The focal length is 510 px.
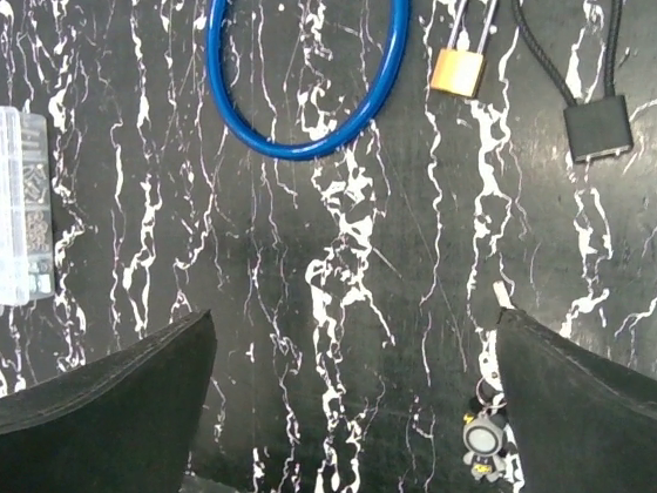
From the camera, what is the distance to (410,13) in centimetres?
35.0

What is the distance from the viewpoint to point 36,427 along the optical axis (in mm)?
70

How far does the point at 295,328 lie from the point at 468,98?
222 millimetres

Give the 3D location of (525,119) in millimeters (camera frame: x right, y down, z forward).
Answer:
(126, -81, 318)

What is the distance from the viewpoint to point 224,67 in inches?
17.06

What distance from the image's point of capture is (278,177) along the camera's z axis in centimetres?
41.5

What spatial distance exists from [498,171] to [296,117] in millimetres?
163

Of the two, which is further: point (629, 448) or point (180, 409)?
point (180, 409)

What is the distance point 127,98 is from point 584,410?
499 mm

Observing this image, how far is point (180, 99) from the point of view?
1.511 feet

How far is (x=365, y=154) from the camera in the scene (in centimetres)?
37.5

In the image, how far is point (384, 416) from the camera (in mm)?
385

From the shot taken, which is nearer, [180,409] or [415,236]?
[180,409]

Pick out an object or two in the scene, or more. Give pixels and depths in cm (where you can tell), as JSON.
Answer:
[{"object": "black cable lock", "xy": [600, 127]}, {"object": "brass padlock", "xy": [458, 72], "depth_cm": 32.6}]

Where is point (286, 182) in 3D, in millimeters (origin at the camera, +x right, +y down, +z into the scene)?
(-33, -51, 412)

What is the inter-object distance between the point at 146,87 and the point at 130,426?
1.451 feet

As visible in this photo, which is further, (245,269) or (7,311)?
(7,311)

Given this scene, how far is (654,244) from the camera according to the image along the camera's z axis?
288 mm
